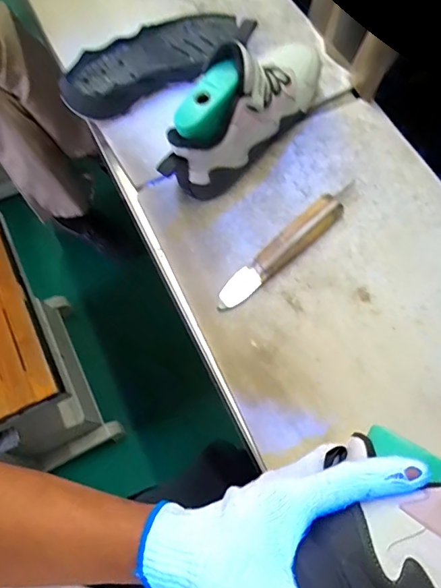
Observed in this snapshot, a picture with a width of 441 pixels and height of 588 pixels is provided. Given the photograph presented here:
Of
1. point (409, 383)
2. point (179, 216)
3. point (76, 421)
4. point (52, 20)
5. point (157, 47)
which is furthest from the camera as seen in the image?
point (76, 421)

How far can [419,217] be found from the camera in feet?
1.601

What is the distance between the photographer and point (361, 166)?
516 mm

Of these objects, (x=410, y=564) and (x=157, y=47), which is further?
(x=157, y=47)

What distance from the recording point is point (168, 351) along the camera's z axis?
4.063 feet

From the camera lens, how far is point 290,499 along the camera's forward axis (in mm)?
307

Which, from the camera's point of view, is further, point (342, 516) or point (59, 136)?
point (59, 136)

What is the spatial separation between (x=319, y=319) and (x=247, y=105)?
0.692 feet

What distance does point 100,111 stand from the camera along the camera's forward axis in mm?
544

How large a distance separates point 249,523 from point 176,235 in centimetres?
28.8

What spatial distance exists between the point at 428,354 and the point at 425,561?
18.4 centimetres

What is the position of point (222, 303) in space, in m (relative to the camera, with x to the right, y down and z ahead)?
(0.002, 0.009, 0.454)

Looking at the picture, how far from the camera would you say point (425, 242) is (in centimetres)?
47.4

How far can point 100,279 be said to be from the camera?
52.05 inches

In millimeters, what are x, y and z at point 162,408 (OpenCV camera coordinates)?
(-146, 289, 1183)

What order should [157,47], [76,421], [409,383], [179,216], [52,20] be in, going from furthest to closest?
1. [76,421]
2. [52,20]
3. [157,47]
4. [179,216]
5. [409,383]

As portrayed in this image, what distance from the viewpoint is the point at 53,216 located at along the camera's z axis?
4.109ft

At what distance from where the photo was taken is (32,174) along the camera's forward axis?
1114 millimetres

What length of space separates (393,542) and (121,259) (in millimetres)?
1085

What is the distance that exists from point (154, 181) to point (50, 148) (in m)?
0.660

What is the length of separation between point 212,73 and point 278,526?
371mm

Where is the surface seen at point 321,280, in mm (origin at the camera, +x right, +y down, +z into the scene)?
(99, -14, 463)

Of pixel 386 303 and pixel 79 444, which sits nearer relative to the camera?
pixel 386 303
